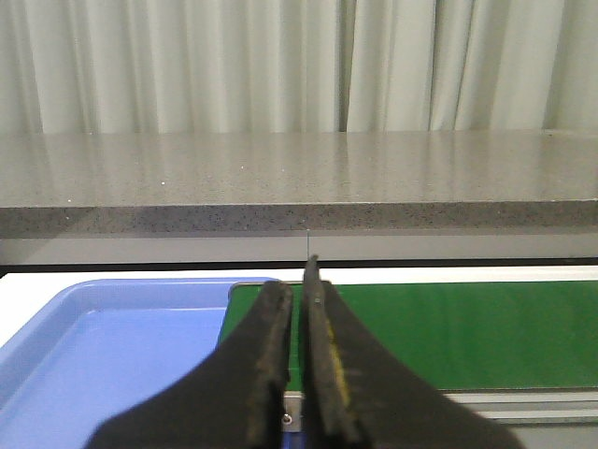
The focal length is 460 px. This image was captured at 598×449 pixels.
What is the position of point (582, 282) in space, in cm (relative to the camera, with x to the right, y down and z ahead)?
(26.4, 7.3, 43.2)

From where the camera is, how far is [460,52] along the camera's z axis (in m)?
1.104

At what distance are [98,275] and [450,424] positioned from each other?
0.642 metres

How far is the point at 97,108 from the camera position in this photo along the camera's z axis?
1.168m

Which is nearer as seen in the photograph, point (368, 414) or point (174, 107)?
point (368, 414)

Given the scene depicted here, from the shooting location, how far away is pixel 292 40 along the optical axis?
1.097 m

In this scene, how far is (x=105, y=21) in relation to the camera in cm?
107.6

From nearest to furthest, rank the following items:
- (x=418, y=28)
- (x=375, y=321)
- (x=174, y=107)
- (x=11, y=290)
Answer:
(x=375, y=321) → (x=11, y=290) → (x=418, y=28) → (x=174, y=107)

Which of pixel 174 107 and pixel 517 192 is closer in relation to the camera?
pixel 517 192

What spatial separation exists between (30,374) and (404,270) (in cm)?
44.1

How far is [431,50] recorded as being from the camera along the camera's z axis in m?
1.110

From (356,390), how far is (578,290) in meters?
0.428

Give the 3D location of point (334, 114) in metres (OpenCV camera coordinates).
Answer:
(0.086, -0.224, 1.154)

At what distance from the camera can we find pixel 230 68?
112.2 cm

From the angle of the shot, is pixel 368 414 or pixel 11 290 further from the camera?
pixel 11 290

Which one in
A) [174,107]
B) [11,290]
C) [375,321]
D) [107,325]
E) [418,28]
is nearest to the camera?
[375,321]

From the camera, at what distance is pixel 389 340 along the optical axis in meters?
0.356

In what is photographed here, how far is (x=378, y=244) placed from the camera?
0.628 metres

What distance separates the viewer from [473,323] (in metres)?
0.375

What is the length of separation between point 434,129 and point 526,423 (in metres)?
0.932

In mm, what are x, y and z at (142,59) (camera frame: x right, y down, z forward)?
(-380, -348, 1114)

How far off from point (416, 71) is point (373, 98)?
11.9cm

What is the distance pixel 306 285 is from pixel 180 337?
0.404m
